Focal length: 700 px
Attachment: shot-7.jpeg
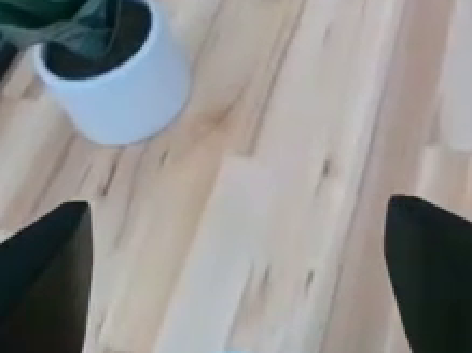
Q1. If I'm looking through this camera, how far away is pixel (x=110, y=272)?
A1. 468 mm.

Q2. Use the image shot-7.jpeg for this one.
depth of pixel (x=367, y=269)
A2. 430 mm.

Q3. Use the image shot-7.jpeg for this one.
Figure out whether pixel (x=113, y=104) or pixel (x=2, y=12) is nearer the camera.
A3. Pixel (x=2, y=12).

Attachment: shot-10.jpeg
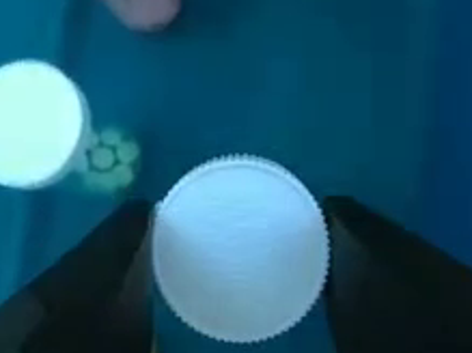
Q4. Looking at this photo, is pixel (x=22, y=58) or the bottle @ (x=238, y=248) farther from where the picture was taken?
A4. Pixel (x=22, y=58).

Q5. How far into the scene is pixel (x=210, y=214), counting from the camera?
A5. 102 mm.

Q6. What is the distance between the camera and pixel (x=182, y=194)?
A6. 102 mm.

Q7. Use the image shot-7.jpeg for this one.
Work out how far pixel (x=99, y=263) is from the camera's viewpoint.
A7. 473 mm.

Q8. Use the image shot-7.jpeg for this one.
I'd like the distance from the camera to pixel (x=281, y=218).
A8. 459 mm.

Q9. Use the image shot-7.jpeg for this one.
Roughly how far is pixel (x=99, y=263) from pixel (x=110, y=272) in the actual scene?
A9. 11 mm.

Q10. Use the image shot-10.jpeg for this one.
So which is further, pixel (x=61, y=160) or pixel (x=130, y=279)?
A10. Pixel (x=61, y=160).

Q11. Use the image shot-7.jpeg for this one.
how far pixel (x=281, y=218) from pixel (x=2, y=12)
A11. 217 mm.

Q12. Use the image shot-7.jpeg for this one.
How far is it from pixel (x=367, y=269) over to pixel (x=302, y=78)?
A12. 155 mm.

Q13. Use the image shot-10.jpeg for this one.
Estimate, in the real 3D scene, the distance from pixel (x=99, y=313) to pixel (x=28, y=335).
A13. 7 mm.

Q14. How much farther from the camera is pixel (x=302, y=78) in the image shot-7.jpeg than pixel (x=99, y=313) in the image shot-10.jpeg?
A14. 445 mm.

